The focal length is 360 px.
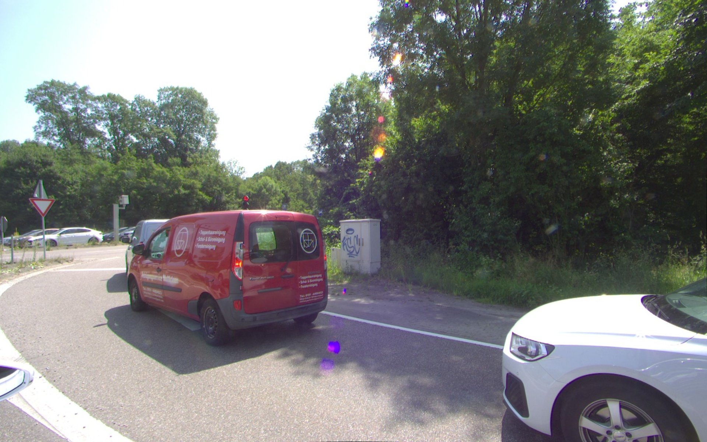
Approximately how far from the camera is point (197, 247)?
514 centimetres

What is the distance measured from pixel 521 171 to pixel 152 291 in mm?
9549

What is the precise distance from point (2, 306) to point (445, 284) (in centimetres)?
933

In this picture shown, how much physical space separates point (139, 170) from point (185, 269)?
181ft

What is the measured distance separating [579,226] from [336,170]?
37.4 feet

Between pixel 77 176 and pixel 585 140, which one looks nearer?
pixel 585 140

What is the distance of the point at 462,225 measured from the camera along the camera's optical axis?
10812 millimetres

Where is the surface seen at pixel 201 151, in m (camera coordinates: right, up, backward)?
(-26.66, 12.75, -63.06)

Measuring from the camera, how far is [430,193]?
12554 mm

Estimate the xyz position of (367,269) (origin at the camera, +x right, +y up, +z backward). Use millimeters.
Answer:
(403, -1196, -10719)

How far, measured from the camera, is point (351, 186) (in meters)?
16.4

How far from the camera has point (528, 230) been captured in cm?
1478

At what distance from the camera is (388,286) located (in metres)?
9.38

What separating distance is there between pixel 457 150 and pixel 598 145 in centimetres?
421

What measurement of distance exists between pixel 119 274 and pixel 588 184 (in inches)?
600

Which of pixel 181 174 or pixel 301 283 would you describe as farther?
pixel 181 174

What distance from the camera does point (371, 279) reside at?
1020 cm

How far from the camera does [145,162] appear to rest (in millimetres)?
57662

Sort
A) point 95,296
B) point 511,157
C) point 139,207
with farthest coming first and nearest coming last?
point 139,207 > point 511,157 > point 95,296

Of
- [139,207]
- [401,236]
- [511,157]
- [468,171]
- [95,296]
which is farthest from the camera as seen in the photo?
[139,207]

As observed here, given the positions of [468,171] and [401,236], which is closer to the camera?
[468,171]

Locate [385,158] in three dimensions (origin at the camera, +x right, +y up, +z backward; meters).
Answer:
(1.15, 2.45, -13.35)

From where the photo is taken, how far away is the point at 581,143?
10.1 meters
